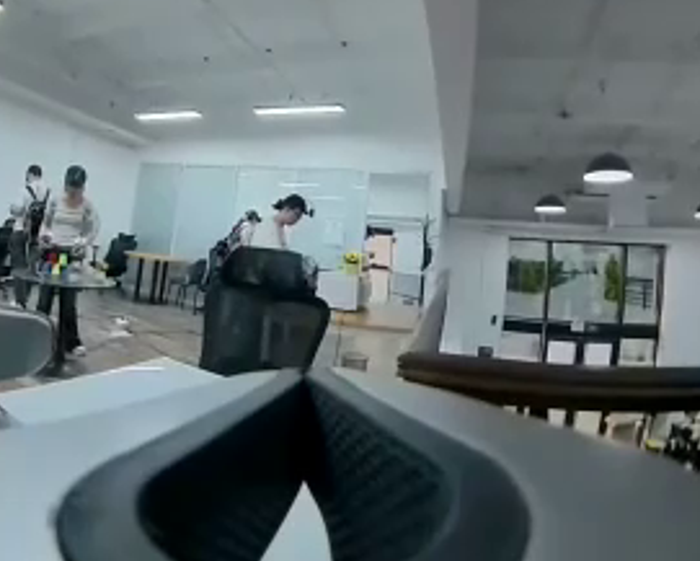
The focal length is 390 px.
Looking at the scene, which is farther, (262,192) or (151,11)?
(262,192)

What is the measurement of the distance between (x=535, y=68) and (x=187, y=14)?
13.018 ft

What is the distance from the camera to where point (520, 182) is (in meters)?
6.302

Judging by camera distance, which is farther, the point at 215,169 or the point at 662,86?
the point at 215,169

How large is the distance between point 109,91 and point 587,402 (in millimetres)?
6702

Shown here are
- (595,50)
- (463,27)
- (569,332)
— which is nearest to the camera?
(463,27)

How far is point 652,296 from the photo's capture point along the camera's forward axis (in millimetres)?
6524

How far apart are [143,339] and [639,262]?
26.097ft

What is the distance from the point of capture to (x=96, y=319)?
13.327 ft

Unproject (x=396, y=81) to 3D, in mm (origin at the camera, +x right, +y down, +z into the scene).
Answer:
(689, -2670, 4837)

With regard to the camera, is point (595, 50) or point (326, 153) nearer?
point (595, 50)

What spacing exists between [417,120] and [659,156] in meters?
4.078

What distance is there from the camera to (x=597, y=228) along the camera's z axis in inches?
252.95

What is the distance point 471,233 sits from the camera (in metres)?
7.227

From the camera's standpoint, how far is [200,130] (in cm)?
554.5

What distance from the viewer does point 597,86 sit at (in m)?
3.804

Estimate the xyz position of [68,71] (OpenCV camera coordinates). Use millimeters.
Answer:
(-4113, -2863, 4221)

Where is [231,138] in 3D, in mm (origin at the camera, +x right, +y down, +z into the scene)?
(-1827, -2146, 5508)

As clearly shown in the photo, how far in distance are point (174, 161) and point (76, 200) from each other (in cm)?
322.5

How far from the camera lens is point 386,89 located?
5083 millimetres

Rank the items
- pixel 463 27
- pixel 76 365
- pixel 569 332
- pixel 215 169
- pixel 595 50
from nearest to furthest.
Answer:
pixel 463 27
pixel 76 365
pixel 595 50
pixel 215 169
pixel 569 332

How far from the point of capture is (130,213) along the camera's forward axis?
19.436 feet

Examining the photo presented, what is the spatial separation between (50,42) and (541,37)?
20.553ft
